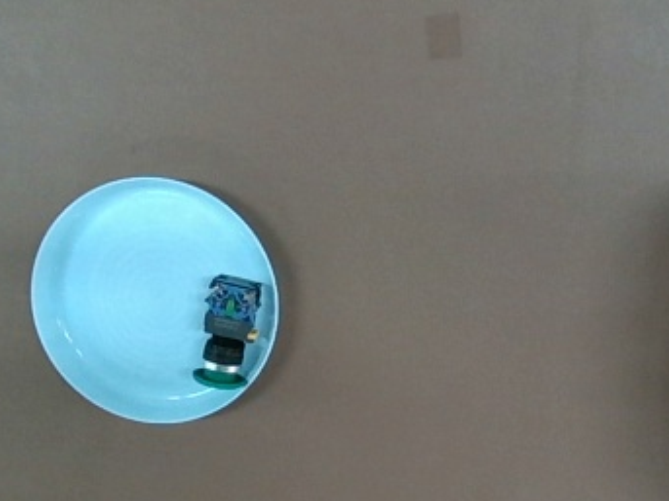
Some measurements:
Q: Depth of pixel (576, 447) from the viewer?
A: 55.4 cm
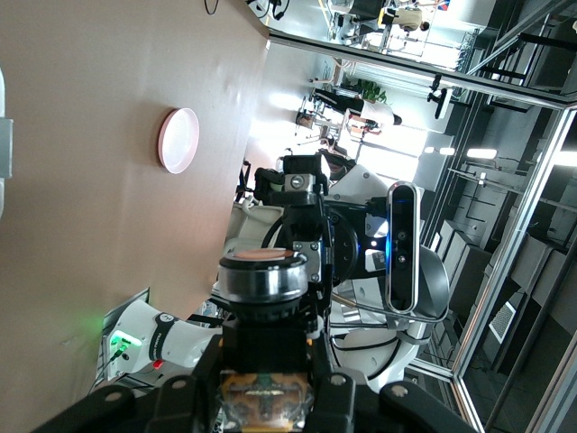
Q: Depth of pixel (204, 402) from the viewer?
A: 12.1 cm
